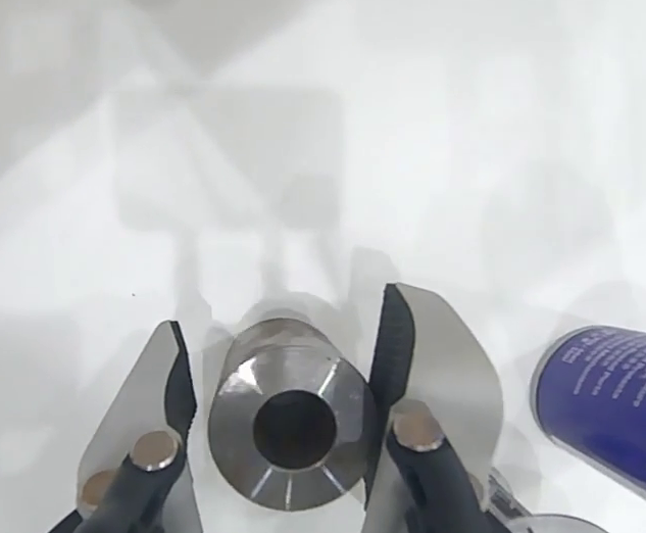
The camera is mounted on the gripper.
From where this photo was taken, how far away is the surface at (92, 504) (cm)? 7.6
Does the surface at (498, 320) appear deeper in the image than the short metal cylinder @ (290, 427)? Yes.
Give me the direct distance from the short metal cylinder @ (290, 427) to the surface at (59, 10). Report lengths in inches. 5.3
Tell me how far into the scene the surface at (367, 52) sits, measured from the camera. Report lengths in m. 0.152
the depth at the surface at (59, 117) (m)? 0.142
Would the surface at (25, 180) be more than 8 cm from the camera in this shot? Yes.
